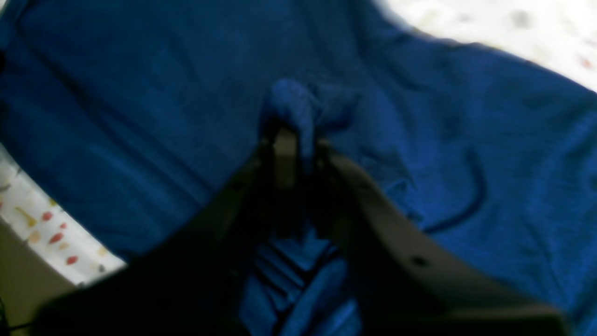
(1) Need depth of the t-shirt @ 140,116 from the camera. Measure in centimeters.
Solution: 20.0 cm or so.
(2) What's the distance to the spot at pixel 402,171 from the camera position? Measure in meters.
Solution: About 0.173 m.
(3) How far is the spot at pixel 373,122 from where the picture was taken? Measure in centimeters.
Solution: Depth: 17.7 cm.
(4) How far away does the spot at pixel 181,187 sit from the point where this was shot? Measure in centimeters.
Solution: The camera is 20.0 cm from the spot at pixel 181,187.
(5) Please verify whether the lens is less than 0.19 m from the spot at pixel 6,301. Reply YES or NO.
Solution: NO
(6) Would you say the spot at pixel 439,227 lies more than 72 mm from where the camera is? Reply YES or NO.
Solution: YES
